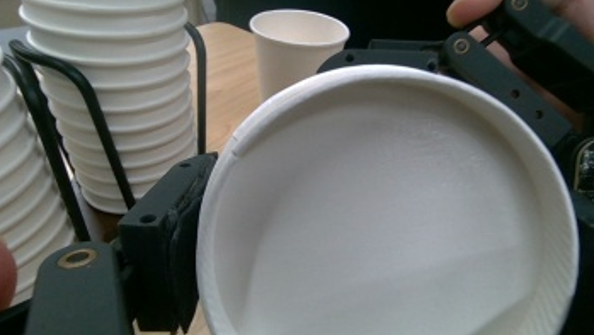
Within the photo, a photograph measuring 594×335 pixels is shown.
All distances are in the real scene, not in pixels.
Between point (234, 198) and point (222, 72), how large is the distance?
443 millimetres

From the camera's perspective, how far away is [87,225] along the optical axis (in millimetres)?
259

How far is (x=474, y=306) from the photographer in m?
0.07

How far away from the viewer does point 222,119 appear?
40.1cm

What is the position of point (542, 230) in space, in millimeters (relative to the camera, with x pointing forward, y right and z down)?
(74, 51, 13)

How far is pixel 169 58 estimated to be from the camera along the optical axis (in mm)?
221

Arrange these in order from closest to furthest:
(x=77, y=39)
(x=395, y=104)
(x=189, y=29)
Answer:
(x=395, y=104) → (x=77, y=39) → (x=189, y=29)

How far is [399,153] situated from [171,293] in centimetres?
5.2

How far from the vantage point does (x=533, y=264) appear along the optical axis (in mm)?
75

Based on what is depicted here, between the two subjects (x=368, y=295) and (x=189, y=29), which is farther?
(x=189, y=29)

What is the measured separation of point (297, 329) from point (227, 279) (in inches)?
0.72

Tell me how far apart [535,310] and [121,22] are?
8.28 inches

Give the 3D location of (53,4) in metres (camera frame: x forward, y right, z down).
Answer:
(0.182, -0.117, -0.078)

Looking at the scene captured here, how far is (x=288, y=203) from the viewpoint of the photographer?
0.252ft

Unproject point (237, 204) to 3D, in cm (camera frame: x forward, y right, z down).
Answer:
(7.6, -1.2, 0.8)

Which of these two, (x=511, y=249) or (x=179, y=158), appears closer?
(x=511, y=249)

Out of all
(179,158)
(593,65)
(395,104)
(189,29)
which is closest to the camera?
(395,104)

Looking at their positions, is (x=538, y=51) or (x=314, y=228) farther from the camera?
(x=538, y=51)

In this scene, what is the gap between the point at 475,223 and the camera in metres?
0.07

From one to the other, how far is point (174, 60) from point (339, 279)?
192 mm

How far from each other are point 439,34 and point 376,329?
115.2 cm

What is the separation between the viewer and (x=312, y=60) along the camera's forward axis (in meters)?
0.31

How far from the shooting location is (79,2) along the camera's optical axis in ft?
0.60
